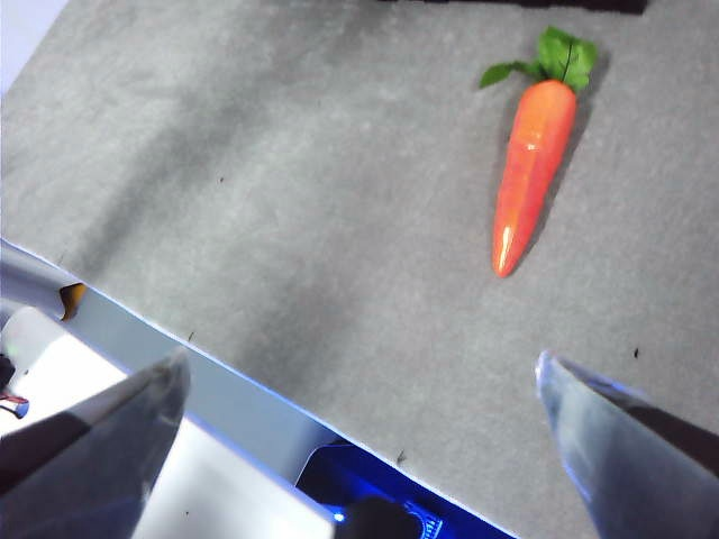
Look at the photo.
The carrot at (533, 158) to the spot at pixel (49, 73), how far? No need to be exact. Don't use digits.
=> Six hundred eighty-eight millimetres
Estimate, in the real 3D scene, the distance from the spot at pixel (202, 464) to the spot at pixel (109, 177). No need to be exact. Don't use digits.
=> Three hundred forty-five millimetres
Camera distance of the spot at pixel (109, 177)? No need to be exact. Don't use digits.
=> Five hundred sixty-nine millimetres
